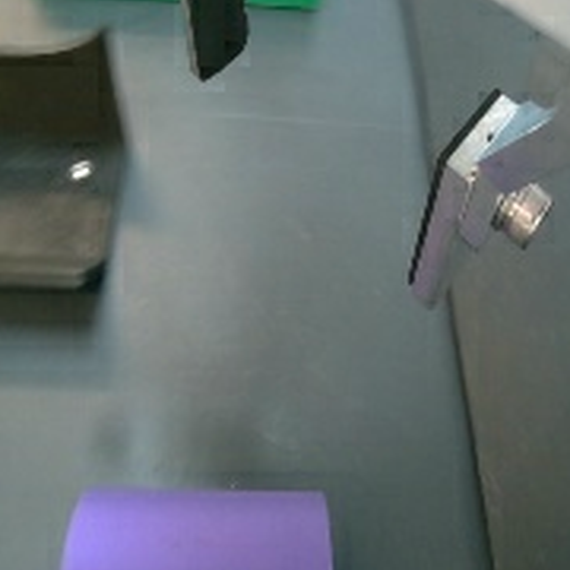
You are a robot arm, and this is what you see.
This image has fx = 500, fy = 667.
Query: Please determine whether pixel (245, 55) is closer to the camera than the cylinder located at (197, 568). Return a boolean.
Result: False
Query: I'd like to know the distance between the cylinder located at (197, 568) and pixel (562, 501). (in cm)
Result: 15.8 centimeters or so.
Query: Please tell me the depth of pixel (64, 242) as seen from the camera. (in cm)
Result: The camera is 28.7 centimeters from pixel (64, 242).
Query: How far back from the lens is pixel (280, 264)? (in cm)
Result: I'd estimate 30.1 centimeters.
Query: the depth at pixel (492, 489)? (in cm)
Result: Its depth is about 24.4 centimeters.
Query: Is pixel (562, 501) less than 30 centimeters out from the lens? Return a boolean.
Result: True
